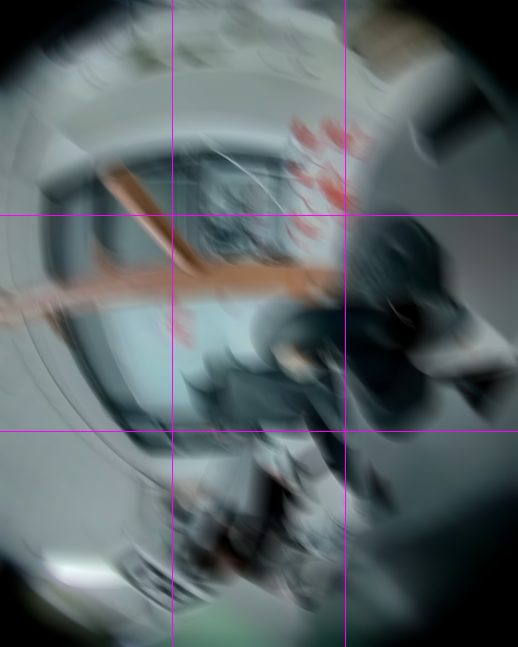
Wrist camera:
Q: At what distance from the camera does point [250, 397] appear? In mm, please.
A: 765 mm
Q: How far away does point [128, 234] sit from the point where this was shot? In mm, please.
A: 926 mm
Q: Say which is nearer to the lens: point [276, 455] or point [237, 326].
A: point [237, 326]
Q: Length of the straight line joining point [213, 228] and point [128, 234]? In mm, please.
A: 756 mm
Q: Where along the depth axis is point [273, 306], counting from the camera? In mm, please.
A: 644 mm
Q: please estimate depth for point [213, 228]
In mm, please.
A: 1296 mm
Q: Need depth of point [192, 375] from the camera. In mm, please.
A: 1483 mm
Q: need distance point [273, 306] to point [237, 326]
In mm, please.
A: 178 mm
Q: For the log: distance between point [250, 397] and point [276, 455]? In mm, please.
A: 2456 mm
